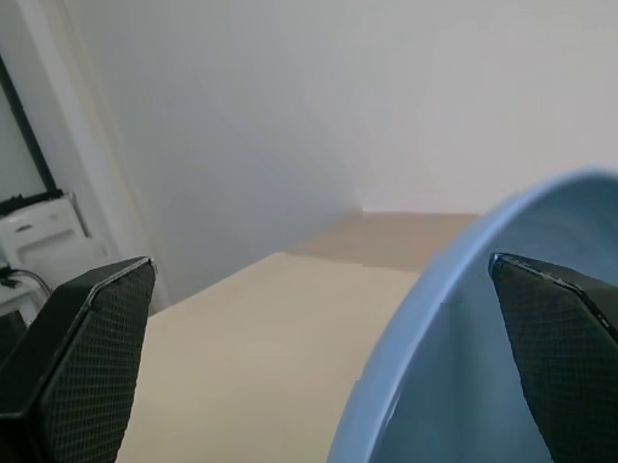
<question>At what distance from the camera does the point at (128,366) appear? No need to be exact.</question>
<answer>3 inches</answer>
<question>depth of the point at (534,295)
No need to be exact.</question>
<answer>3 inches</answer>
<question>What's the distance from my viewpoint to the point at (569,370)? No need to be exact.</question>
<answer>3 inches</answer>
<question>Estimate depth: the point at (127,284). No need to be exact.</question>
<answer>3 inches</answer>
<question>Compute the depth of the point at (597,417) in camera coordinates. No need to be exact.</question>
<answer>3 inches</answer>
<question>Checking: how far is the point at (475,232) from my camera right now? No need to be exact.</question>
<answer>4 inches</answer>
<question>What depth does the camera see the point at (130,340) at? No need to be exact.</question>
<answer>3 inches</answer>
<question>What's the distance between the point at (534,295) and the point at (127,284)? No need to be exact.</question>
<answer>3 inches</answer>
